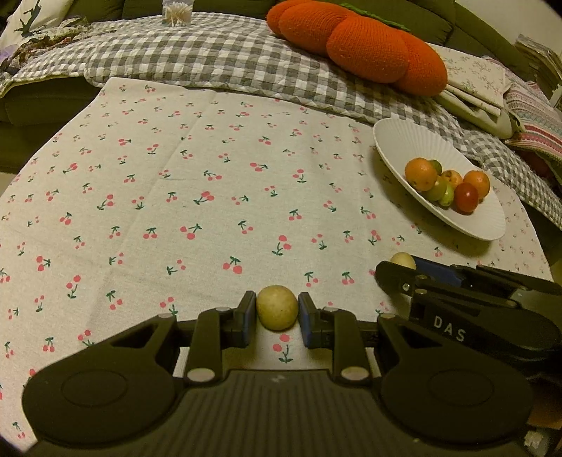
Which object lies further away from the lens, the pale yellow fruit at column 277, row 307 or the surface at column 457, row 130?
The surface at column 457, row 130.
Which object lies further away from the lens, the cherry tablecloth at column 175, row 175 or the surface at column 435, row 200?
The surface at column 435, row 200.
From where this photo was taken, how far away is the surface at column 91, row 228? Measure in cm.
About 16.6 cm.
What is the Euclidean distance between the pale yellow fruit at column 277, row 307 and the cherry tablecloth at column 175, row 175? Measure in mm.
About 150 mm.
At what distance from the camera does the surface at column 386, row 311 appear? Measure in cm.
About 17.8 cm.
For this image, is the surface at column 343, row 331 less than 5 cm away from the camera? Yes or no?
No.
